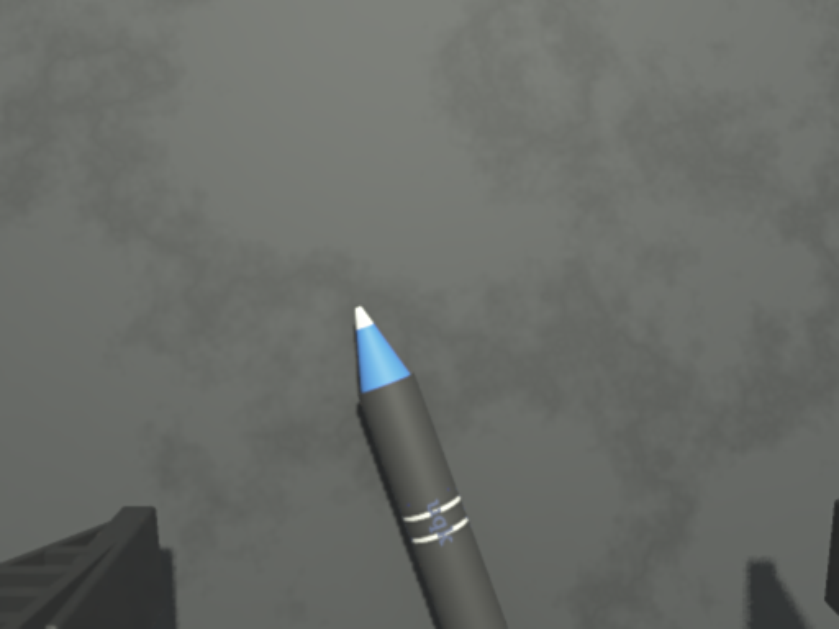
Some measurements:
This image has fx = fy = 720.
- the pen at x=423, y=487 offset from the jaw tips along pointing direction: 0.011 m
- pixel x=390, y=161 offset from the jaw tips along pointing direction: 0.037 m
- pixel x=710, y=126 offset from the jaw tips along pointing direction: 0.045 m
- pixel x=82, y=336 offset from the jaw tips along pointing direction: 0.024 m
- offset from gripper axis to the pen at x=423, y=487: 0.011 m left, 0.006 m up
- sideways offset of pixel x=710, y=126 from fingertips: 0.046 m right
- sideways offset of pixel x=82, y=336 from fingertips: 0.072 m left
